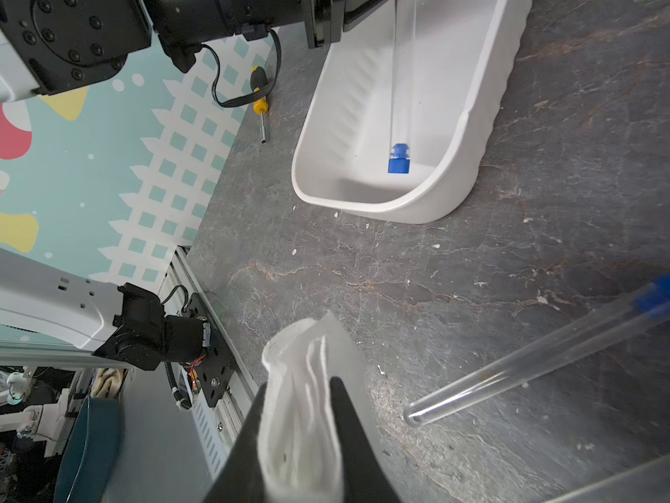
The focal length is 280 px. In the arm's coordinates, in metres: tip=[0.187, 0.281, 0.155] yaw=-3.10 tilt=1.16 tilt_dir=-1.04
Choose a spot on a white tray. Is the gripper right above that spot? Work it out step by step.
White tray: at (467, 32)
Spot straight below the gripper: (463, 402)
Gap right in the picture: about 0.077 m
Gap up in the picture: about 0.276 m
Picture right, in the arm's axes = (cos(yaw), sin(yaw)) = (cos(-3.10), sin(-3.10)) = (-0.999, -0.042)
Picture up, in the arm's axes = (-sin(yaw), cos(yaw)) = (0.042, -0.999)
Move = gap right * picture right + gap up * picture up = 0.077 * (-0.999, -0.042) + 0.276 * (0.042, -0.999) = (-0.065, -0.279) m
New position = tip + move = (0.187, 0.281) + (-0.065, -0.279) = (0.122, 0.002) m
Distance to move = sqrt((-0.065)^2 + (-0.279)^2) = 0.286 m
Lined up (within 0.02 m)? 0.286 >= 0.02, so no
